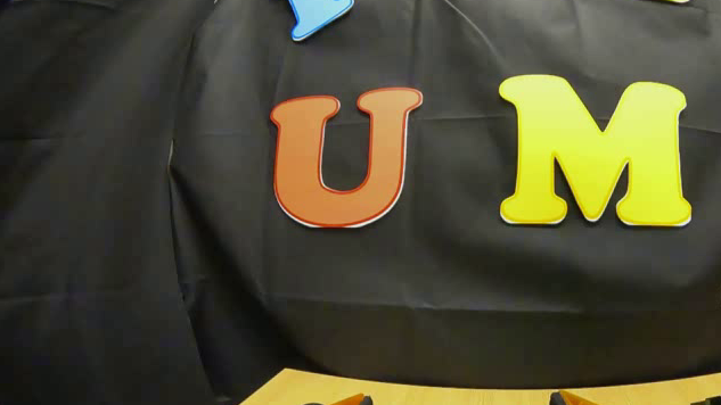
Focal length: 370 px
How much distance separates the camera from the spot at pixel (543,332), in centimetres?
51.4
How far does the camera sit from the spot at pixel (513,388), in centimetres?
53.1
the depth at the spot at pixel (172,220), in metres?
0.756
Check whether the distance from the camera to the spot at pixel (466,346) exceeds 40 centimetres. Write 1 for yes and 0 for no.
1
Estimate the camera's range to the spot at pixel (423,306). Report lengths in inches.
23.6
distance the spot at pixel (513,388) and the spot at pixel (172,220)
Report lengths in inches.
31.9
